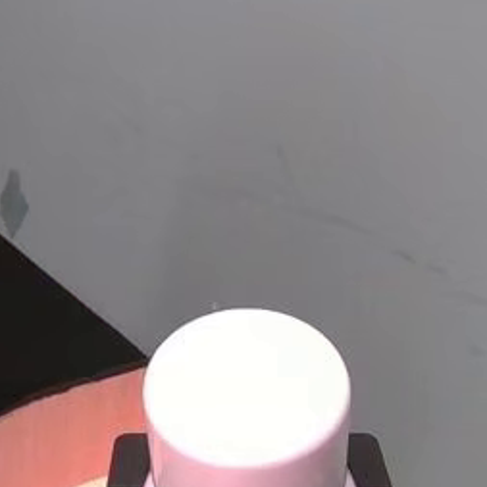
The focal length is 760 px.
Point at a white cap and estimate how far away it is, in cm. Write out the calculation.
Location: (247, 395)
Opposite edges: (149, 430), (347, 430)
Size in pixels = 347 - 149 = 198 px
Actual size ≈ 3.1 cm
Distance = focal length × actual size / size in pixels = 760 × 3.1 / 198 = 11.9 cm
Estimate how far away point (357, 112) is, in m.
0.428
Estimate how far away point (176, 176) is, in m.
0.575
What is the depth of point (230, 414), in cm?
11.9
